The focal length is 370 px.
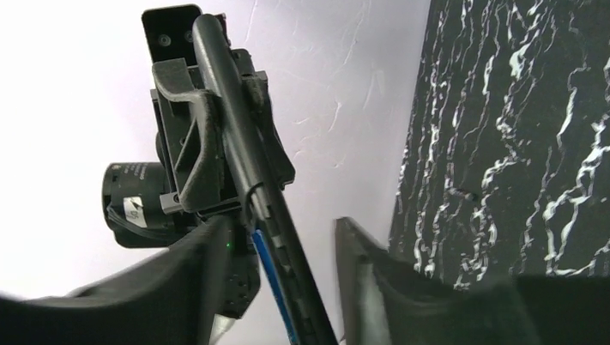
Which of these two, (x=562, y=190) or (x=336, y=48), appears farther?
(x=336, y=48)

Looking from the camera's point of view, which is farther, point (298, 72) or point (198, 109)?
point (298, 72)

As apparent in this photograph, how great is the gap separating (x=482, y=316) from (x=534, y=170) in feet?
1.499

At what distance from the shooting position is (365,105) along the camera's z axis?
28.73 inches

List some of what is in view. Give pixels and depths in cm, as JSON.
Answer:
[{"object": "black remote", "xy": [295, 290], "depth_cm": 11.2}, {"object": "shiny blue battery", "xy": [271, 272], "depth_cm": 12.3}]

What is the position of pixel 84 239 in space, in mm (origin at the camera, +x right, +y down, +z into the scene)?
(-403, 121, 666)

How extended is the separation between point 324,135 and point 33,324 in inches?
27.19

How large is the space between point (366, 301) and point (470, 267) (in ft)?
1.598

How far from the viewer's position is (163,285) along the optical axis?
0.256 feet

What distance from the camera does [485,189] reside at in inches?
19.68

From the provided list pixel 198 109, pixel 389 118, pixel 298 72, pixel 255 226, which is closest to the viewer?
pixel 255 226

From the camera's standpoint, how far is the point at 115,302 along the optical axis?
62 mm

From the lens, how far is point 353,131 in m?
0.733

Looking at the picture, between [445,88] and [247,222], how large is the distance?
1.861ft

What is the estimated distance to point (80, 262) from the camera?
67.0cm

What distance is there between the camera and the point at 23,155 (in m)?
0.624

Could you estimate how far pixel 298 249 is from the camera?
4.64 inches

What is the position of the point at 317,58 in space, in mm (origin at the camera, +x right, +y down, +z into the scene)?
(22, -212, 698)
